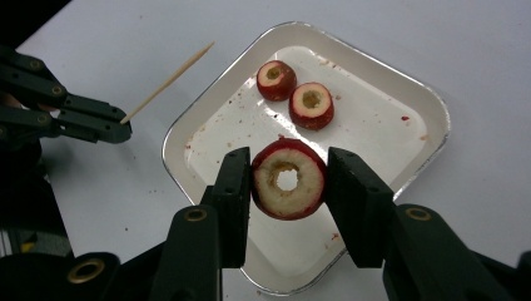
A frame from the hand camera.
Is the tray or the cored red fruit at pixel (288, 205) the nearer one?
cored red fruit

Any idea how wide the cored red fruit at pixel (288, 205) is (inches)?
0.9

